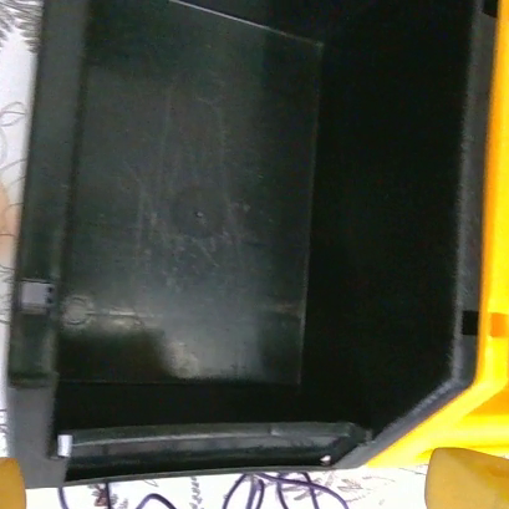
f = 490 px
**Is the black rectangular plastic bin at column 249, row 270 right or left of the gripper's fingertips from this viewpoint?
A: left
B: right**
B

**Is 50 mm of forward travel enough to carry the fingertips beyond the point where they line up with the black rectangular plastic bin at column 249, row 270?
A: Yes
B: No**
B

